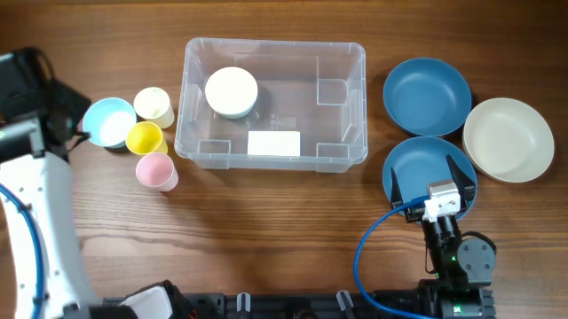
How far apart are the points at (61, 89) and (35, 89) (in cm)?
10.7
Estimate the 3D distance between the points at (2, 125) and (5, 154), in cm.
3.8
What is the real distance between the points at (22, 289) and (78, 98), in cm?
32.3
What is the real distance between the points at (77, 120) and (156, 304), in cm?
31.3
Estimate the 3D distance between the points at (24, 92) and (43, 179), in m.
0.129
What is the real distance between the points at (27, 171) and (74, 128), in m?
0.213
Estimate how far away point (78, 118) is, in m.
0.628
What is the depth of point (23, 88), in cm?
48.5
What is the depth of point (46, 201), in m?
0.423
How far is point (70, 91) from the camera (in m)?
0.616
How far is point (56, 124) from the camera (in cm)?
47.3
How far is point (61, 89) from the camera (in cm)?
61.0
